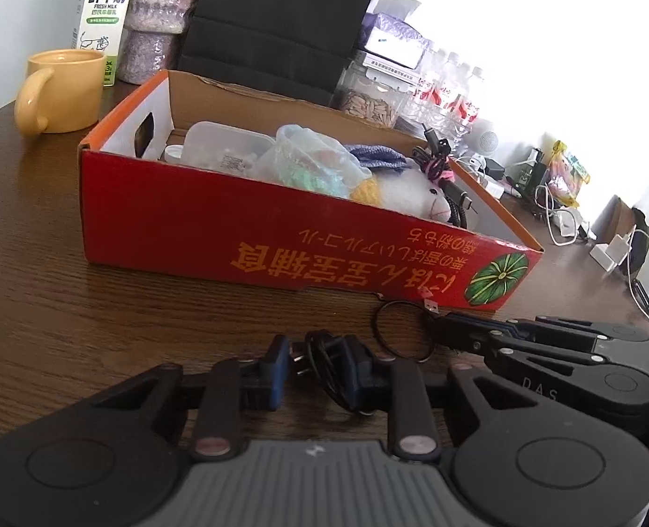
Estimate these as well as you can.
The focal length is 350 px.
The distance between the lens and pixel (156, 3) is 362 millimeters.
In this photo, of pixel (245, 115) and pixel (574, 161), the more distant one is pixel (574, 161).
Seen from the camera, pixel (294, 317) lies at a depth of 197 millimeters.
